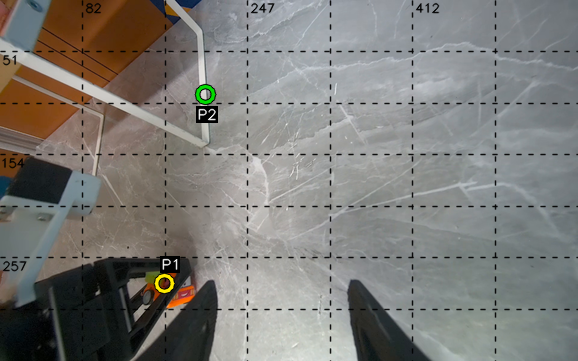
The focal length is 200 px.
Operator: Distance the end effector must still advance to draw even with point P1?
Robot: 7.1 cm
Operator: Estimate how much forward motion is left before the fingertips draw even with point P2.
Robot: 24.3 cm
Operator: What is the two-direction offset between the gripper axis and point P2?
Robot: left by 10.4 cm; up by 5.3 cm
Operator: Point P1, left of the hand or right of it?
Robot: left
